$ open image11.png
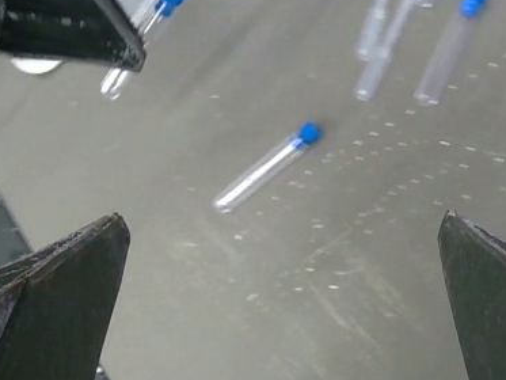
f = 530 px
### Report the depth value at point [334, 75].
366 mm.

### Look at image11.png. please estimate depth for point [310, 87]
372 mm.

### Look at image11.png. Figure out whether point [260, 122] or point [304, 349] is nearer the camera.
Point [304, 349].

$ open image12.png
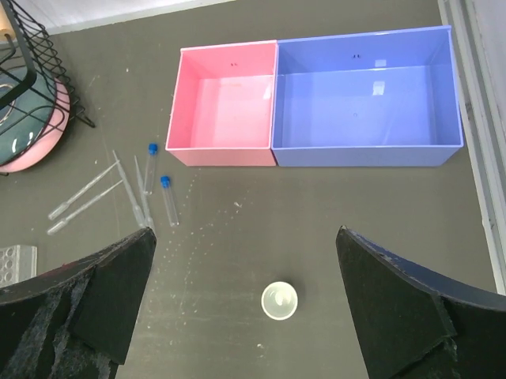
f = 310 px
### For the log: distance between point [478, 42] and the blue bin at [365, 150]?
298 mm.

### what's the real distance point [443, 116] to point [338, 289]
268 mm.

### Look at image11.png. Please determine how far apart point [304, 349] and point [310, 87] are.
175 mm.

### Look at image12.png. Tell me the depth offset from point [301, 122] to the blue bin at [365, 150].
-93 mm.

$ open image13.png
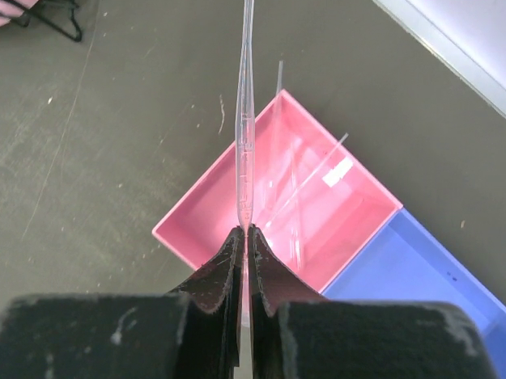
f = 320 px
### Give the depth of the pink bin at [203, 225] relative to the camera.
344 mm.

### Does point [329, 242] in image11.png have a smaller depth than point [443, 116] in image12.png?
Yes.

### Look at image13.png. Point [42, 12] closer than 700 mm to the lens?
Yes.

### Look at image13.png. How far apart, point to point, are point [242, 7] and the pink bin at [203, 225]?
237 mm.

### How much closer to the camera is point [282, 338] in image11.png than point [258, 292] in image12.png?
95 mm.

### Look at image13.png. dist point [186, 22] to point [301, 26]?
123 mm.

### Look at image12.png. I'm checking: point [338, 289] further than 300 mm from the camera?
Yes.

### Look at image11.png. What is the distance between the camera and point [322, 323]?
326 mm.

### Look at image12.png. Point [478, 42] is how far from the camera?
482 mm.

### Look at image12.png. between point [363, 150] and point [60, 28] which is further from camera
Point [60, 28].

